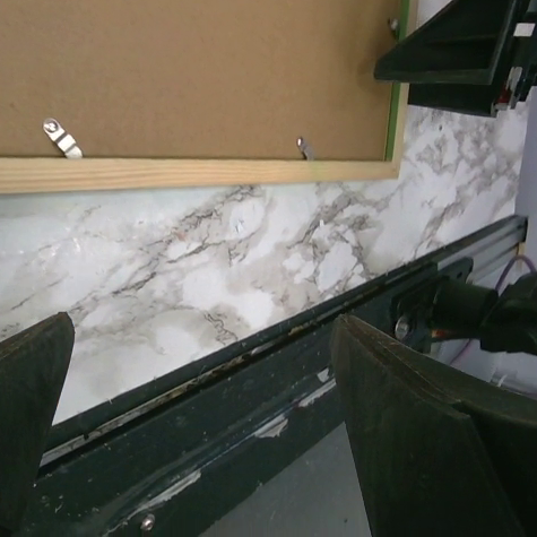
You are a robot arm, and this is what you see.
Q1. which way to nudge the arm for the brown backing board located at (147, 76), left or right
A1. left

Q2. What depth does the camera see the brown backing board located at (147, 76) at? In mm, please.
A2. 239

